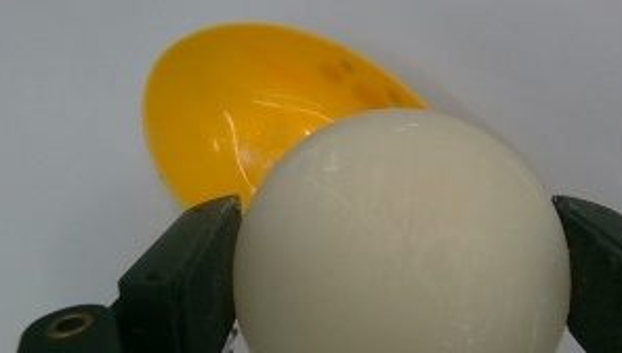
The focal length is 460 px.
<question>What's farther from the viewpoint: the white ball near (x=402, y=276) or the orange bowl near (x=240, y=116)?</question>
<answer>The orange bowl</answer>
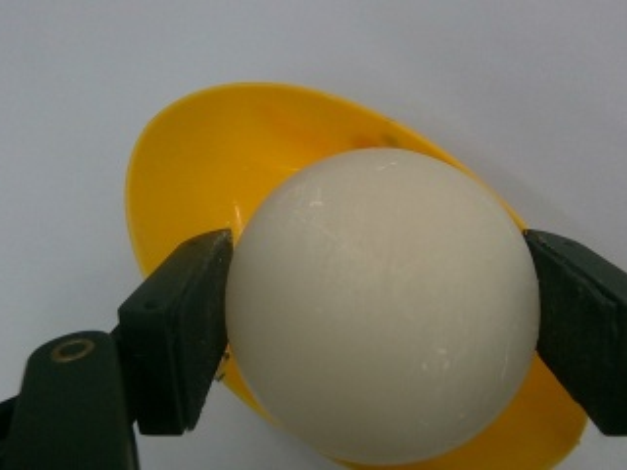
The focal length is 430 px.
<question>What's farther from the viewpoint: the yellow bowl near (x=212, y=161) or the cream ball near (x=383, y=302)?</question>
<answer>The yellow bowl</answer>
